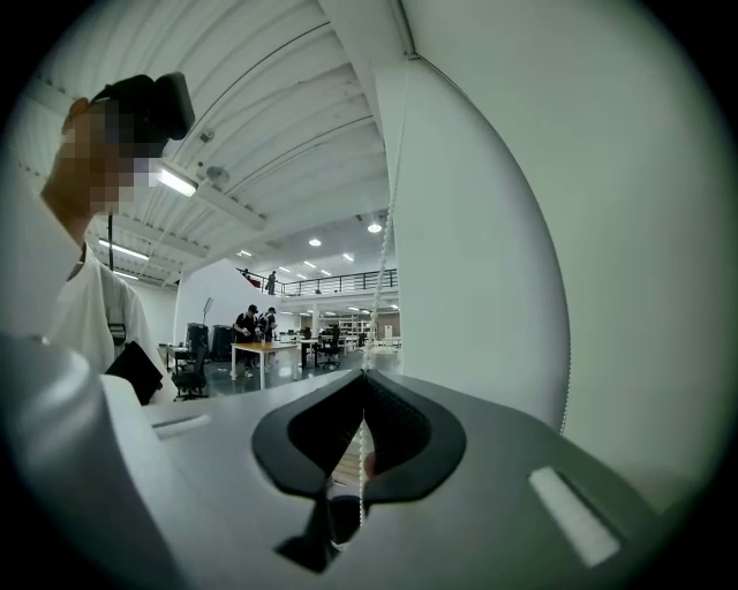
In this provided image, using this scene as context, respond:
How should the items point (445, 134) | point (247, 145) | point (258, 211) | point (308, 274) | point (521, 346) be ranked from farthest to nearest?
point (308, 274), point (258, 211), point (247, 145), point (445, 134), point (521, 346)

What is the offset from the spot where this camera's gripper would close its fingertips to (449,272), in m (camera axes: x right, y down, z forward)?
(0.103, -0.073, 0.092)

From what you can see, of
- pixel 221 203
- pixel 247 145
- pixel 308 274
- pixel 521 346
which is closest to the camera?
pixel 521 346

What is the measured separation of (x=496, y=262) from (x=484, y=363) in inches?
4.65

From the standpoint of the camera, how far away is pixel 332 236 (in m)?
3.80

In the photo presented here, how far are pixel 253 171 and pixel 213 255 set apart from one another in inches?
75.74

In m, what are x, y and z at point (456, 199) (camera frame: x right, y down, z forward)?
(0.120, -0.123, 0.210)

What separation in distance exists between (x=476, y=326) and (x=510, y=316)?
0.134ft

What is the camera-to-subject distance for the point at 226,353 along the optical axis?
3.27m

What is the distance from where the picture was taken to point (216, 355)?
3.06 metres

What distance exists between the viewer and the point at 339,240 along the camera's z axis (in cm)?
379.9

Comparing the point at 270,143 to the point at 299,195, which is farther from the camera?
the point at 299,195

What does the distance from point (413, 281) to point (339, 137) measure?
1.45 meters

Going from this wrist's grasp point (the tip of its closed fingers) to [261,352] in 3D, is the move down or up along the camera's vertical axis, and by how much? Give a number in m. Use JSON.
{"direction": "down", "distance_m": 0.934}

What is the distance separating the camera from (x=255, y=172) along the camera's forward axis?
4.186 feet

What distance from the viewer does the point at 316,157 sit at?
4.028 ft

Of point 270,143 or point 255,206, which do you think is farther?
point 255,206

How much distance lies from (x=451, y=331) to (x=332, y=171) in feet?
5.57

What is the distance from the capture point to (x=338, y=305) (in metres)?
4.56

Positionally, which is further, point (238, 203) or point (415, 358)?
point (238, 203)

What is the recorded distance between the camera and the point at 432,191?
225 mm

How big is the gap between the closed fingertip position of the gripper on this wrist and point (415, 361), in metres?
0.11

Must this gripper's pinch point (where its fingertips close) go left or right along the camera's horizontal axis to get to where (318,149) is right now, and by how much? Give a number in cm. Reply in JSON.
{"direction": "left", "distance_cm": 39.8}

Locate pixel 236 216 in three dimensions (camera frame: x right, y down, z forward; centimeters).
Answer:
(-152.9, -84.6, 164.1)

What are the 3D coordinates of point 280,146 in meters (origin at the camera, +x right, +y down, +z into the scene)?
(-0.711, -1.145, 1.076)

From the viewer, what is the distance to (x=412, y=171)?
24.5 cm

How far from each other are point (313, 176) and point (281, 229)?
0.79m
